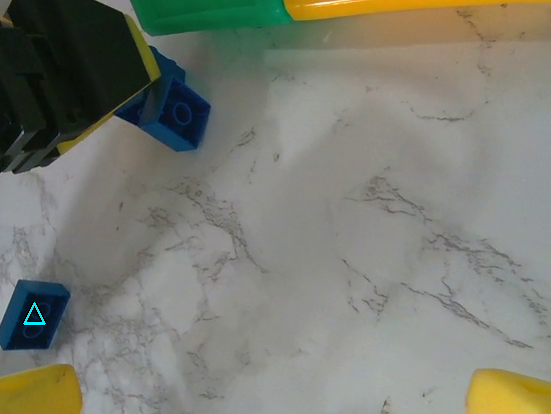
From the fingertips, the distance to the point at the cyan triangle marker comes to 10.3 inches.
